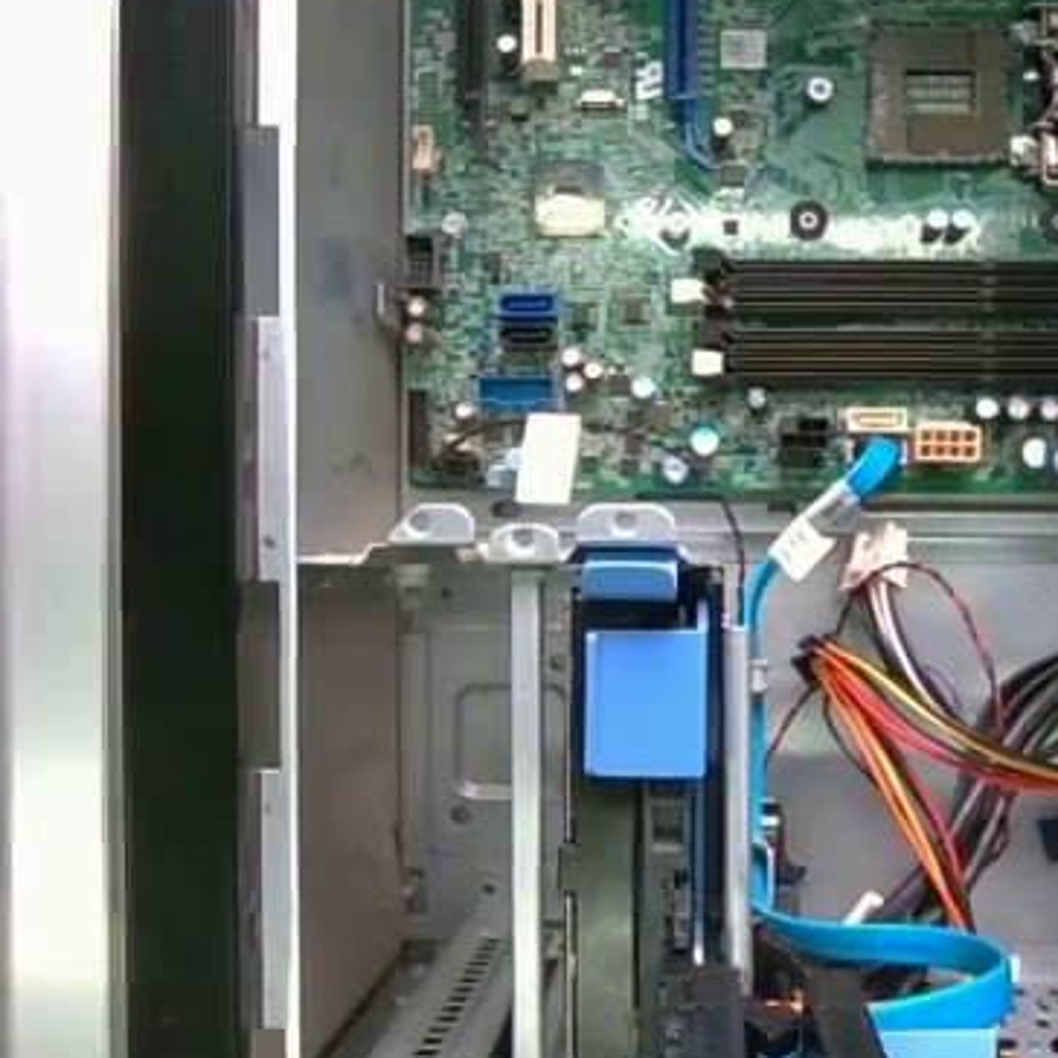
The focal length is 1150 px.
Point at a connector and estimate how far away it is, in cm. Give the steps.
Position in the image: (940, 446)
Opposite edges: (911, 443), (983, 443)
Size in pixels = 983 - 911 = 72 px
Real size: about 2.1 cm
Distance = focal length * real size / size in pixels = 1150 * 2.1 / 72 = 33.5 cm
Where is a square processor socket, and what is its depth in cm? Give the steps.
Position in the image: (940, 77)
Opposite edges: (870, 95), (1007, 95)
Size in pixels = 1007 - 870 = 137 px
Real size: about 4.0 cm
Distance = focal length * real size / size in pixels = 1150 * 4.0 / 137 = 33.6 cm
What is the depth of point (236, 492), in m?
0.189
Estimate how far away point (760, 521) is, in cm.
35.2
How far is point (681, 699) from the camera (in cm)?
20.3
